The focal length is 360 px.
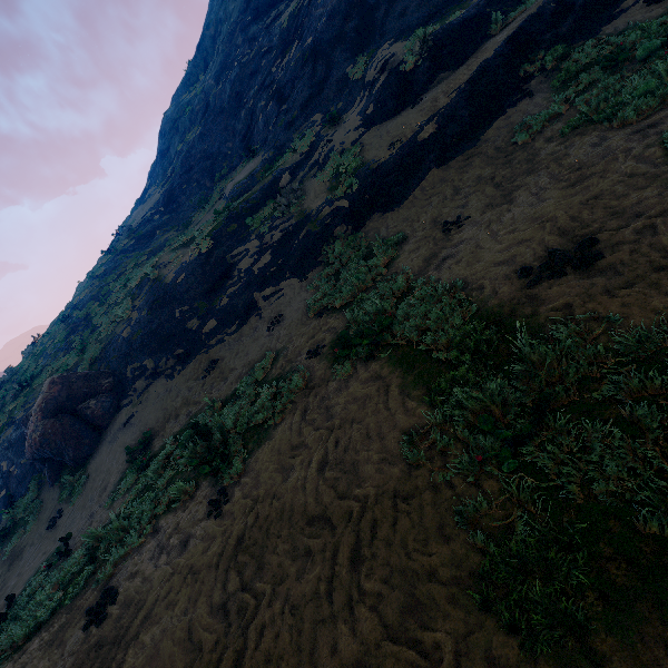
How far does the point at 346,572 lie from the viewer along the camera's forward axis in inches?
124

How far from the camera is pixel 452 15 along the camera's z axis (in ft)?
38.7

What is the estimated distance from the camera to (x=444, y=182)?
8.97 m

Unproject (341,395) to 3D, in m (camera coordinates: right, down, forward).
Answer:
(0.11, 0.92, 5.34)

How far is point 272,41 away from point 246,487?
26.3m

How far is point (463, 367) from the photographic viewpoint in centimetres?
375

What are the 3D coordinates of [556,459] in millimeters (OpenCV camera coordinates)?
(1596, 898, 2557)

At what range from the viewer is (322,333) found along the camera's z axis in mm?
7831

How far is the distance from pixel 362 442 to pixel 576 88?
866 cm

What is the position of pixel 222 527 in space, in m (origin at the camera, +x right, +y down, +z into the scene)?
(-1.53, 2.64, 4.98)

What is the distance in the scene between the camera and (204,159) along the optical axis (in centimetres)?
2479

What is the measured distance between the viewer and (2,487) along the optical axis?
15.9m

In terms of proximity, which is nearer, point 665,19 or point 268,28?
point 665,19

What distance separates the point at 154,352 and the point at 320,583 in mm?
12977

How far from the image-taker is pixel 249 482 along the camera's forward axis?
536 centimetres

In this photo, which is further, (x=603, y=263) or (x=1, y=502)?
(x=1, y=502)

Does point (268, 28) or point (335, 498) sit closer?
point (335, 498)

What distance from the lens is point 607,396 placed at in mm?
2658

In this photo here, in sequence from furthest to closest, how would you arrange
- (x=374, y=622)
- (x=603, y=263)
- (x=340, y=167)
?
(x=340, y=167), (x=603, y=263), (x=374, y=622)

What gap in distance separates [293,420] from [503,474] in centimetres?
375

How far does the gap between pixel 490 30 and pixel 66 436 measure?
19.8 m

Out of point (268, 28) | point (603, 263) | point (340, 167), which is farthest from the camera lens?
point (268, 28)

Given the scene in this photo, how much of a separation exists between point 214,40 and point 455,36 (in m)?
29.9
